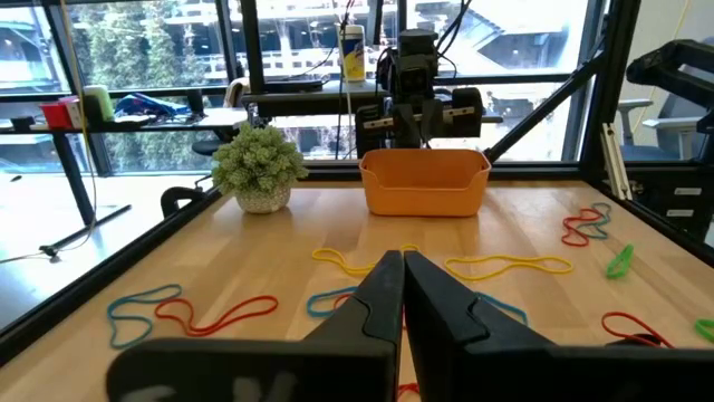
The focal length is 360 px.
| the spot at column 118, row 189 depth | 346.6 centimeters |
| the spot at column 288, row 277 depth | 43.2 centimeters |
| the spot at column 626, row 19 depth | 60.3 centimeters |
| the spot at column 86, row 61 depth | 284.7 centimeters |
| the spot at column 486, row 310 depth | 6.8 centimeters |
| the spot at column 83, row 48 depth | 281.7 centimeters |
